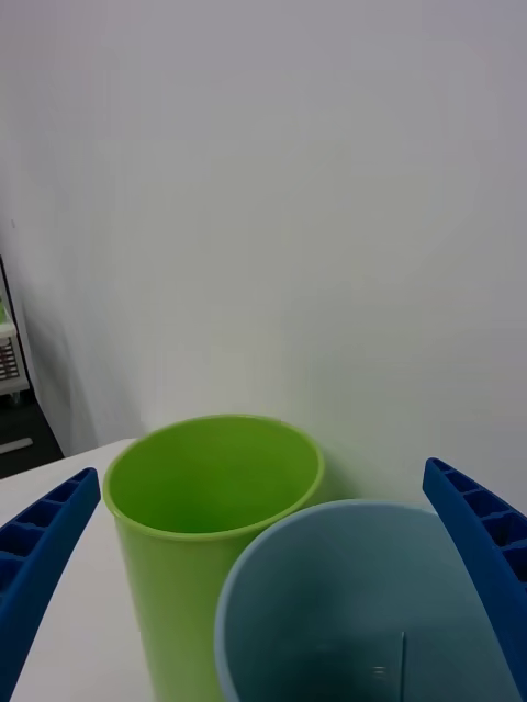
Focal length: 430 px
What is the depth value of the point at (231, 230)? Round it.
The camera is 43 centimeters from the point at (231, 230).
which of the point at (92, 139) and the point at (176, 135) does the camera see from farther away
The farther one is the point at (92, 139).
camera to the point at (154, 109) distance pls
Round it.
About 52 centimeters.
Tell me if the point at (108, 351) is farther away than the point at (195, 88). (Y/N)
Y
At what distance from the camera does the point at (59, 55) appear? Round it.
Looks like 79 centimeters.
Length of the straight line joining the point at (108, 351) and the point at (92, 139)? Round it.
I'd say 43 centimeters.
